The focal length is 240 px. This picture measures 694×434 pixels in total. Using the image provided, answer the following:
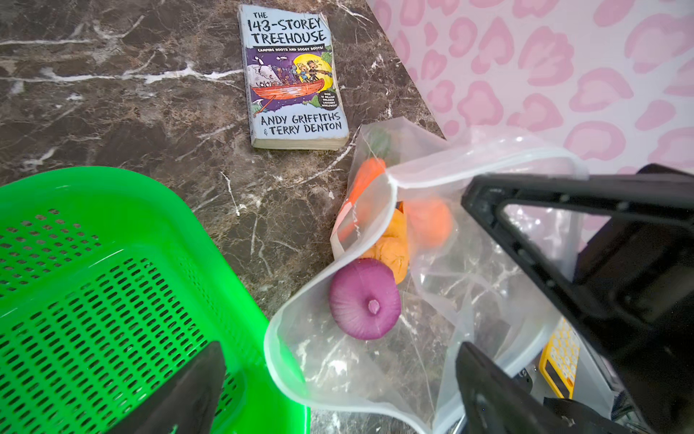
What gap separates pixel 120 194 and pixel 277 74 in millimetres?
241

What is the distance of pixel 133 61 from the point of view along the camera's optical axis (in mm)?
287

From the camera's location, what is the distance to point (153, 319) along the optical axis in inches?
9.43

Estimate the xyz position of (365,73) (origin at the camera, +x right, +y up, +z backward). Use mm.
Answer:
(50, 241, -440)

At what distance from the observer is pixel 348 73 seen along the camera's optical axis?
0.423m

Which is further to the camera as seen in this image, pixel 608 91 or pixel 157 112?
pixel 608 91

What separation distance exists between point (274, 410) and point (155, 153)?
0.905 feet

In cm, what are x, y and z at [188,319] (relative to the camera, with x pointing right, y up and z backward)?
(-15.4, -10.0, -25.0)

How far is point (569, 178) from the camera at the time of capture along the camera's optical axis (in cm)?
10.1

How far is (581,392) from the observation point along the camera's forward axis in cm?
47.0

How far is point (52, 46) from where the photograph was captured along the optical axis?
25.9 centimetres

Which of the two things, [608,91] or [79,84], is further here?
[608,91]

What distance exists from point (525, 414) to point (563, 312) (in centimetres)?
6.2

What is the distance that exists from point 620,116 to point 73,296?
0.711 metres

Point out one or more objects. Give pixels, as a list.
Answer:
- purple onion (364, 298)
- tan potato (390, 248)
- carrot (366, 176)
- orange pumpkin (432, 221)

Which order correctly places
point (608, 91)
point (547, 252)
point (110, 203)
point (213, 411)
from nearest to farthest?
point (213, 411) → point (547, 252) → point (110, 203) → point (608, 91)

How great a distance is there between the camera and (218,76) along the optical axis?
0.325m

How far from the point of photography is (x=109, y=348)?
0.219m
